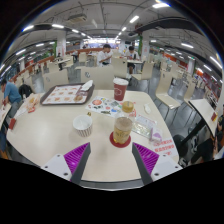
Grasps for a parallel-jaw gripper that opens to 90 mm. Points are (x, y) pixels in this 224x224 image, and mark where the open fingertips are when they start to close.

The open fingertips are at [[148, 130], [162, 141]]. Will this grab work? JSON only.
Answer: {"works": true}

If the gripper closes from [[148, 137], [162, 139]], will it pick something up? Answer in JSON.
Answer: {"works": true}

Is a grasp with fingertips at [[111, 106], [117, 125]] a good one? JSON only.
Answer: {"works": false, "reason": "misses"}

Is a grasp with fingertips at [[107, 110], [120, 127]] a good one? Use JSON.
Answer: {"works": false, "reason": "misses"}

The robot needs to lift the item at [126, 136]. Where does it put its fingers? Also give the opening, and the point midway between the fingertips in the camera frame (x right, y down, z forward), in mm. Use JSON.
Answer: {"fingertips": [[113, 116], [139, 111]], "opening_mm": 81, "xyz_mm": [40, 7, 242]}

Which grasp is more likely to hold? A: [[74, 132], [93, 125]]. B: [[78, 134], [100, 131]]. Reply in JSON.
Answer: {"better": "A", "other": "finger_hits_object"}

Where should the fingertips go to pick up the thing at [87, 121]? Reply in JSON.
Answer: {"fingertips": [[74, 130], [93, 125]]}

